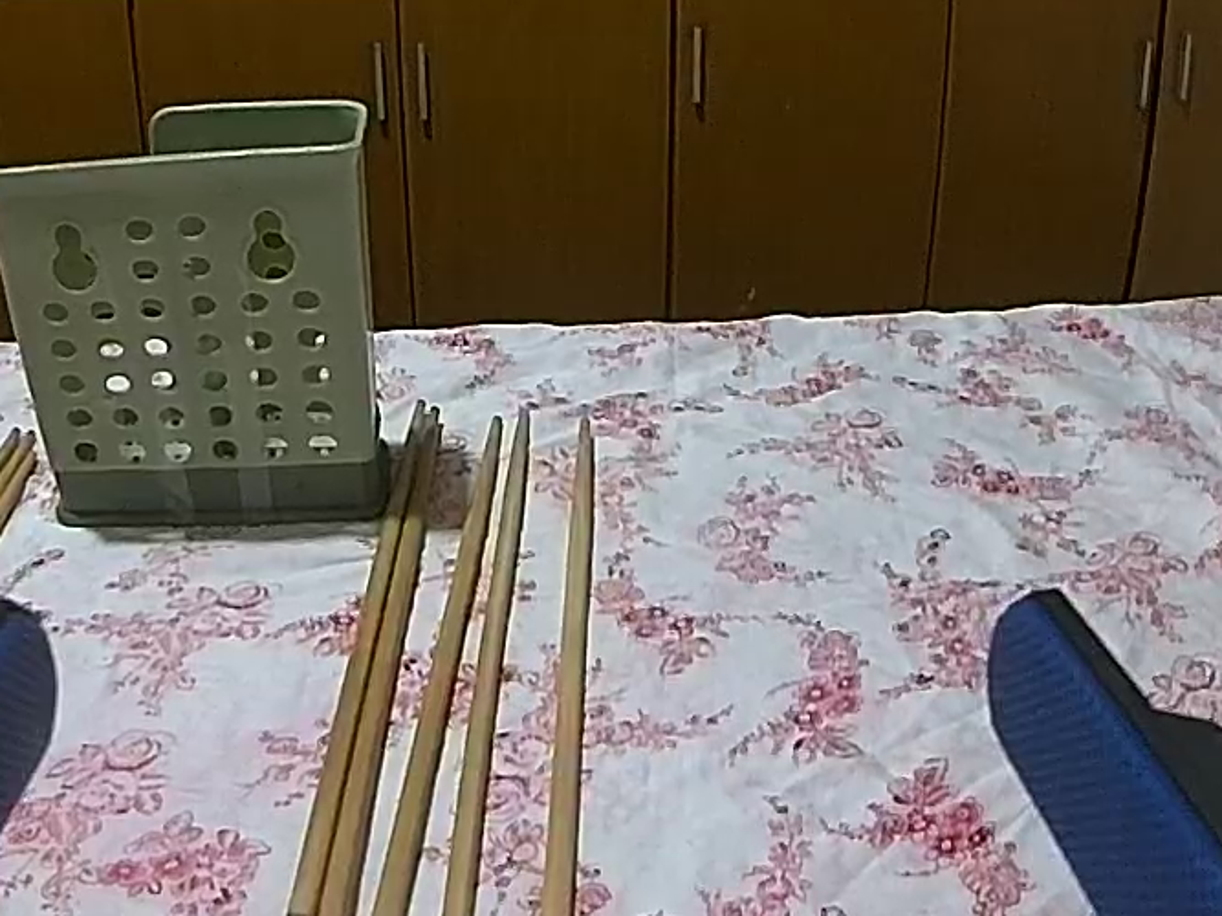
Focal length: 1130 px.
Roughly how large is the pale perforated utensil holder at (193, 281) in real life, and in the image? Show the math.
Actual span ≈ 15.5 cm
Opposite edges: (169, 109), (191, 519)
Span in pixels = √((191 − 169)² + (519 − 109)²) = 411 px
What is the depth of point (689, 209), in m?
1.63
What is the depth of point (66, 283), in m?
0.37
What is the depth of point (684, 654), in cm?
33.9
